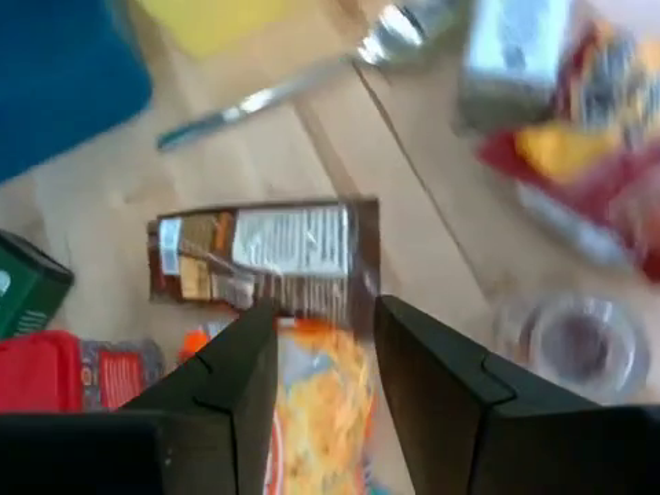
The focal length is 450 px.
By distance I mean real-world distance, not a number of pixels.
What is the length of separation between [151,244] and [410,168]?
0.148 meters

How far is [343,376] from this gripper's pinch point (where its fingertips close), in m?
0.096

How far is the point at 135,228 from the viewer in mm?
270

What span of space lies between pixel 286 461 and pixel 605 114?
193 millimetres

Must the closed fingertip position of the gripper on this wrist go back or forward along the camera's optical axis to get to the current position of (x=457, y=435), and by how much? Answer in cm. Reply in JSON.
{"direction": "back", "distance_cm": 3.5}

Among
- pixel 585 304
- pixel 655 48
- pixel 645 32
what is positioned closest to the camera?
pixel 585 304

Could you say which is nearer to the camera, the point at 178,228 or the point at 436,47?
the point at 178,228

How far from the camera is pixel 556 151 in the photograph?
0.196m

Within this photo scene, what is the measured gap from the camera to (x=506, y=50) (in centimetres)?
22.1

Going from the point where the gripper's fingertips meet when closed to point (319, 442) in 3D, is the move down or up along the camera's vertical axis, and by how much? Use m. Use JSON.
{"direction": "down", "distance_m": 0.063}

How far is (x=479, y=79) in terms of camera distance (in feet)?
0.725

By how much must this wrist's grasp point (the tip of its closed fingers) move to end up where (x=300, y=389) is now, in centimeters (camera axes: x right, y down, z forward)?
(-1.4, 4.3, 8.2)

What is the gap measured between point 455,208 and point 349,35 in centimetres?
13.1

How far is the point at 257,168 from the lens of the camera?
271 millimetres

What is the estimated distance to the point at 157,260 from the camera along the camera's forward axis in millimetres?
226

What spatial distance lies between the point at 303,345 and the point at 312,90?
16.1 centimetres

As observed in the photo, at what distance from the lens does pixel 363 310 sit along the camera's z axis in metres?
0.241

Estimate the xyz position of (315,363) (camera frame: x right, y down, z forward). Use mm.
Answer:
(-7, 51, 199)

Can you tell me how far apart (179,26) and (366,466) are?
0.267m

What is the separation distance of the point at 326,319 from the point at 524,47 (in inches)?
6.46

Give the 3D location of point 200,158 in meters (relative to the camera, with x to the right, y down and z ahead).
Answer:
(-0.082, -0.056, 0.277)

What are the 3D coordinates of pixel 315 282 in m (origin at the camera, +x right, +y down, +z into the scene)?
(-0.008, 0.019, 0.241)

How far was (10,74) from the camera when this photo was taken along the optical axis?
0.313 meters

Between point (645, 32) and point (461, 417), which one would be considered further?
point (645, 32)

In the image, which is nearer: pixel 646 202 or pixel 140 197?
pixel 646 202

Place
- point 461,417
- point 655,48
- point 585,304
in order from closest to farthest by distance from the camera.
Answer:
point 461,417 < point 585,304 < point 655,48

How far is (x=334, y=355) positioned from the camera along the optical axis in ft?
0.662
